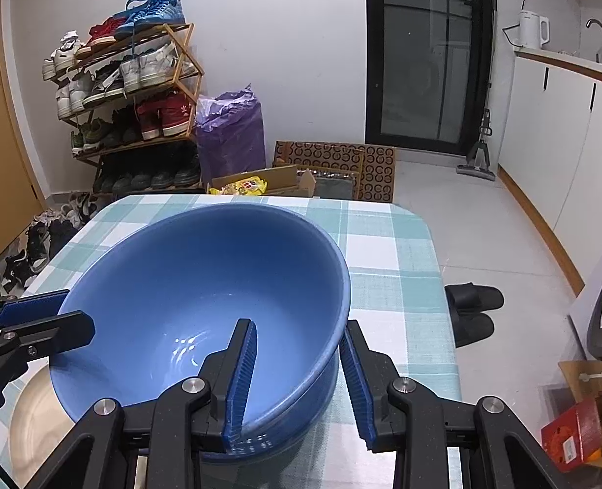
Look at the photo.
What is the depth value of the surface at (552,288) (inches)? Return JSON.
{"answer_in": 35.6}
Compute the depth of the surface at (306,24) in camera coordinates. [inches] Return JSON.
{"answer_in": 35.5}
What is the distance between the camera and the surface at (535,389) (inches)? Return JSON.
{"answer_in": 24.0}
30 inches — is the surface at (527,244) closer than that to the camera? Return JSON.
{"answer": false}
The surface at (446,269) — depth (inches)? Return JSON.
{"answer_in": 41.0}
